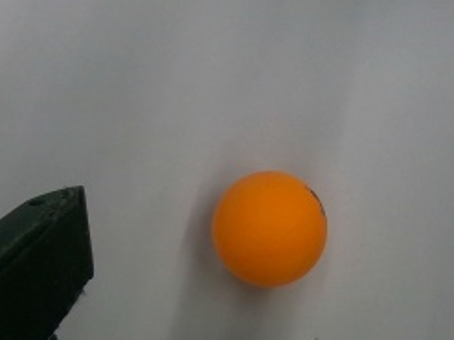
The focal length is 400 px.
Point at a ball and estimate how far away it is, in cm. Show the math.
Pixel: (271, 228)
Edge pixels: (269, 171), (269, 287)
Size in the image = 287 - 171 = 116 px
Physical size ≈ 3.9 cm
Distance = focal length · physical size / size in the image = 400 · 3.9 / 116 = 13.4 cm
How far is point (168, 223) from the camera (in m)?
0.163
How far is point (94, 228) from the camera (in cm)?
16.1
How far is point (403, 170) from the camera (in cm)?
17.3
